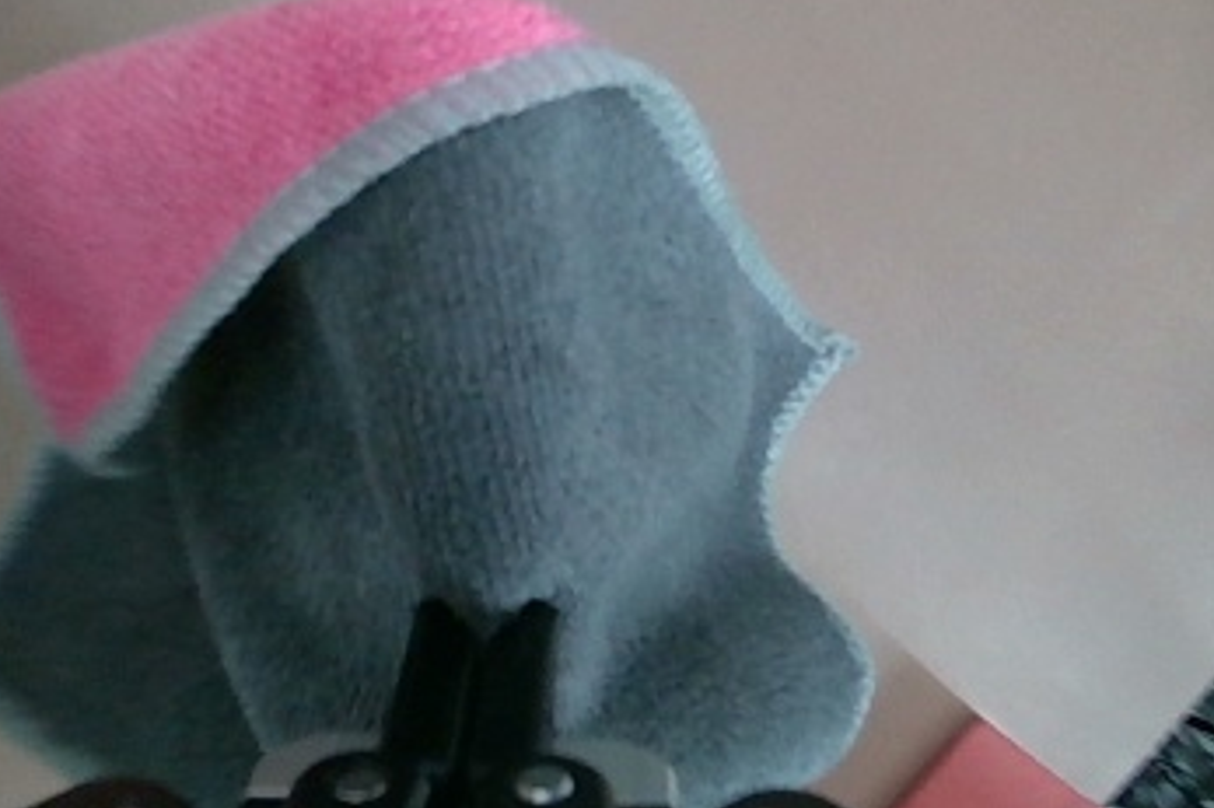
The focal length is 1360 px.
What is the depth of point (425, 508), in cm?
14.8
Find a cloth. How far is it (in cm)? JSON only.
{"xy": [386, 302], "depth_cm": 14.7}
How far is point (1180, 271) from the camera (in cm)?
81.5
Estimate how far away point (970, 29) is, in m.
0.636
